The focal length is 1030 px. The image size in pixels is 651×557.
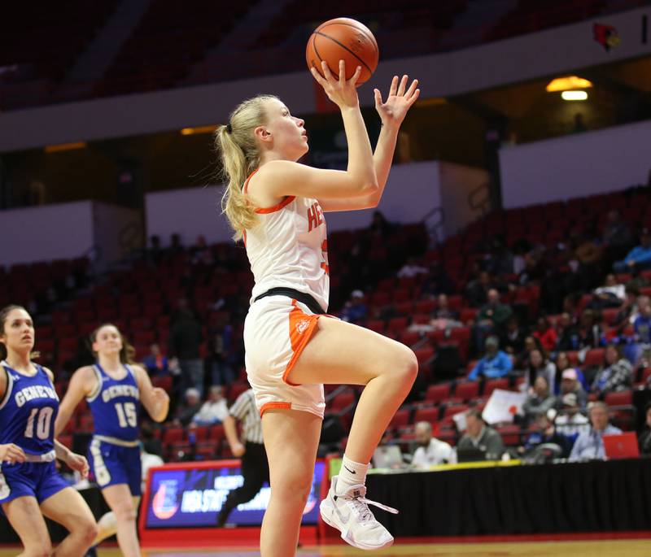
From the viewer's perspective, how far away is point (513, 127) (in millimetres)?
23422

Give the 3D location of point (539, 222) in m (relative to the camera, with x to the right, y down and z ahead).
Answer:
(3.60, -0.95, 17.28)

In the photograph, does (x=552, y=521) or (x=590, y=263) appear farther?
(x=590, y=263)

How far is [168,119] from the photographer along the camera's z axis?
22422 millimetres

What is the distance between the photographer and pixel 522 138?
924 inches

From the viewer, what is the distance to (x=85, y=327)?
61.2ft

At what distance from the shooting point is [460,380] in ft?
42.4

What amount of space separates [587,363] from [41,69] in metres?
16.8

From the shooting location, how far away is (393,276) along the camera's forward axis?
722 inches

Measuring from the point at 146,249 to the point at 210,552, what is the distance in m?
13.2

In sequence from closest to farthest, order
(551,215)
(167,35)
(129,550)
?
1. (129,550)
2. (551,215)
3. (167,35)

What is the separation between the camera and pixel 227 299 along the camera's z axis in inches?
709

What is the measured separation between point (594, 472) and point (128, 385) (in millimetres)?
4227

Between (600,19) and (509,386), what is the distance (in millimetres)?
9216

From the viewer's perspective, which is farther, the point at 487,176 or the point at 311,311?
the point at 487,176

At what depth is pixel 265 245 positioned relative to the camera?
377 centimetres

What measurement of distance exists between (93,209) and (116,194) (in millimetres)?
2339

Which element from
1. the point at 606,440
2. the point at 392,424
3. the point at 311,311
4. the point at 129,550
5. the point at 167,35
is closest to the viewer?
the point at 311,311

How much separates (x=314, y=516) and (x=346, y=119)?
732cm

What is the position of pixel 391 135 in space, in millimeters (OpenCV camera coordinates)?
(240, -525, 3762)

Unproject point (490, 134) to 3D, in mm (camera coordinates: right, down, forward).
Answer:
(3552, -3105, 22109)

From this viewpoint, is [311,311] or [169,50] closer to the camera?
[311,311]

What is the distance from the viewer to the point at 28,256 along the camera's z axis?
76.1 ft
